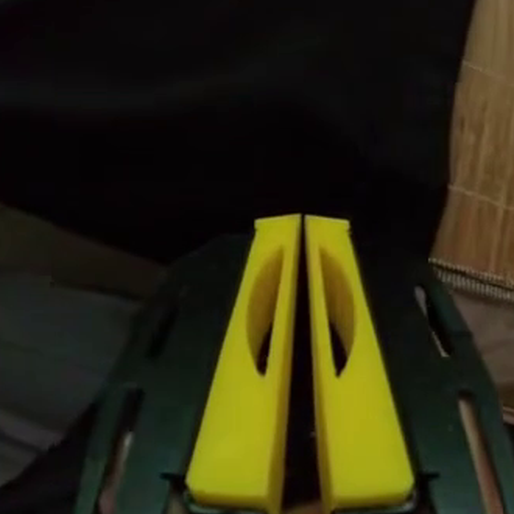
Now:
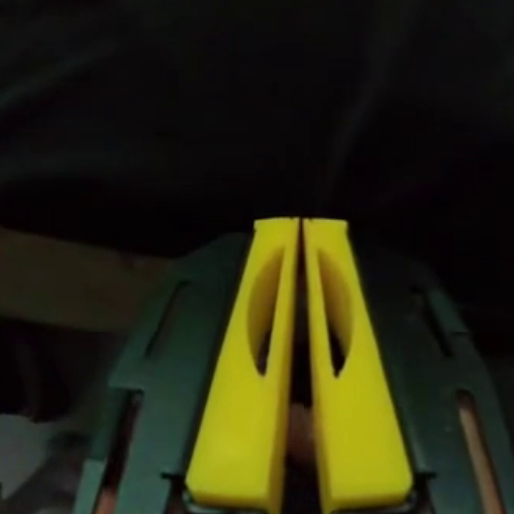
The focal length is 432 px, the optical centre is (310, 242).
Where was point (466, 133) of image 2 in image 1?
[335, 160]
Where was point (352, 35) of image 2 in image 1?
[254, 34]
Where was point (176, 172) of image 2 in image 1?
[51, 139]
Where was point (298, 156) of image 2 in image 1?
[164, 149]
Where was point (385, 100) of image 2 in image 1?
[263, 110]
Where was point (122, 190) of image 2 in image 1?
[0, 147]
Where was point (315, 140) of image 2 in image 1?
[184, 137]
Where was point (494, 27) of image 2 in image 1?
[407, 54]
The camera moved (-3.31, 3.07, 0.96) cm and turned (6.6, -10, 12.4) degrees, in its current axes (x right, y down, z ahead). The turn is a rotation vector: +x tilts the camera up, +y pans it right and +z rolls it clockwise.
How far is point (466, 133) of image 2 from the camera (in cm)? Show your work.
Match in image 1: (335, 160)
Lens distortion: too large to triangulate
Estimated depth ~ 19.7 cm
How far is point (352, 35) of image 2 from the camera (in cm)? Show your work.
Match in image 1: (254, 34)
Lens distortion: too large to triangulate
Estimated depth ~ 21.1 cm
